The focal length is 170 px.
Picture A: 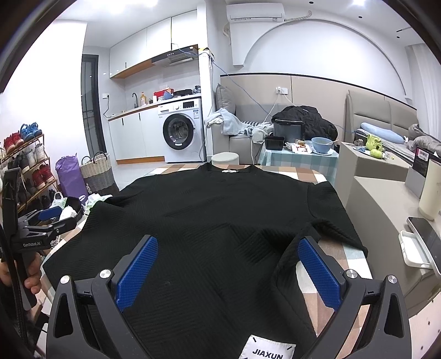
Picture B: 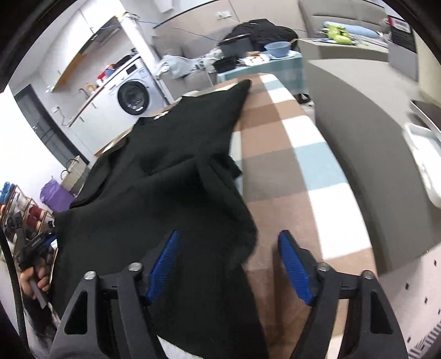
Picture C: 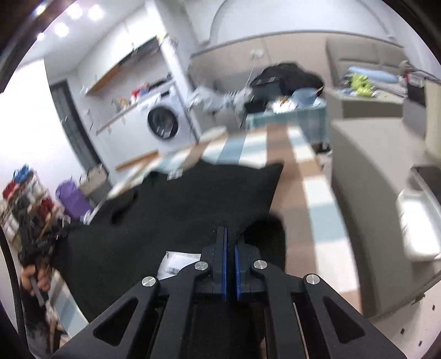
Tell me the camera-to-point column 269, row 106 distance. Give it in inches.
45.0 inches
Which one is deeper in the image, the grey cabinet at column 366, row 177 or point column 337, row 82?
point column 337, row 82
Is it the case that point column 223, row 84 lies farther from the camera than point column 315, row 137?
yes
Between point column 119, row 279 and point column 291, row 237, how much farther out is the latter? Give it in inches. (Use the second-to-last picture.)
1.7 inches
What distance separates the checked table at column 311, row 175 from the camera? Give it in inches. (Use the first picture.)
22.3 inches
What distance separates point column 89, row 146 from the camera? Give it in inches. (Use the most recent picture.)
96.8 inches
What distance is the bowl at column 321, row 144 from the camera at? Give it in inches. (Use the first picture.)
45.3 inches
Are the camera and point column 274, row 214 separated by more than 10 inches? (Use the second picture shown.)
no
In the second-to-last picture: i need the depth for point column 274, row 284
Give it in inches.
4.6 inches
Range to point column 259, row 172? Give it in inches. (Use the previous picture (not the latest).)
7.7 inches
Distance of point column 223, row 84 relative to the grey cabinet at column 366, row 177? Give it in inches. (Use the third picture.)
102.0 inches
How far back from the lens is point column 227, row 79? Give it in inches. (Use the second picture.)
37.9 inches
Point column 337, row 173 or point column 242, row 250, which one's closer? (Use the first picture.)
point column 242, row 250
